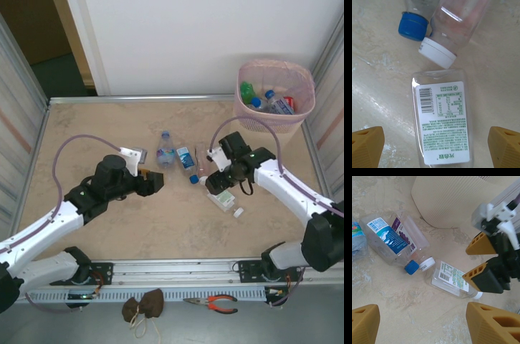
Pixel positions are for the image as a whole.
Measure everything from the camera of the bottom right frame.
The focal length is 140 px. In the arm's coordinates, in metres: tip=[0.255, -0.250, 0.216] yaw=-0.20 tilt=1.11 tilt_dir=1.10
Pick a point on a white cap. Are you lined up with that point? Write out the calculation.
White cap: at (427, 264)
Going straight down, the gripper lands at: (368, 333)
Gap right in the picture ~ 0.093 m
Gap up in the picture ~ 0.142 m
Picture right, in the arm's axes = (cos(yaw), sin(yaw)) = (cos(-0.20), sin(-0.20)) = (0.980, -0.199)
Picture up, in the arm's axes = (-sin(yaw), cos(yaw)) = (0.199, 0.980)
Move = gap right * picture right + gap up * picture up = 0.093 * (0.980, -0.199) + 0.142 * (0.199, 0.980) = (0.119, 0.121) m
Target = tip + move = (0.255, -0.250) + (0.119, 0.121) = (0.374, -0.129) m
Length of the move = sqrt(0.119**2 + 0.121**2) = 0.170 m
Lined up (within 0.02 m)? 0.170 >= 0.02, so no
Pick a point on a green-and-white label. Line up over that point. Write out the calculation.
Green-and-white label: at (450, 279)
Going straight down, the gripper lands at: (368, 333)
Gap right in the picture ~ 0.161 m
Gap up in the picture ~ 0.122 m
Picture right, in the arm's axes = (cos(yaw), sin(yaw)) = (cos(-0.20), sin(-0.20)) = (0.980, -0.199)
Picture up, in the arm's axes = (-sin(yaw), cos(yaw)) = (0.199, 0.980)
Move = gap right * picture right + gap up * picture up = 0.161 * (0.980, -0.199) + 0.122 * (0.199, 0.980) = (0.182, 0.088) m
Target = tip + move = (0.255, -0.250) + (0.182, 0.088) = (0.437, -0.162) m
Length of the move = sqrt(0.182**2 + 0.088**2) = 0.202 m
Lined up to begin with (within 0.02 m)? 0.202 >= 0.02, so no
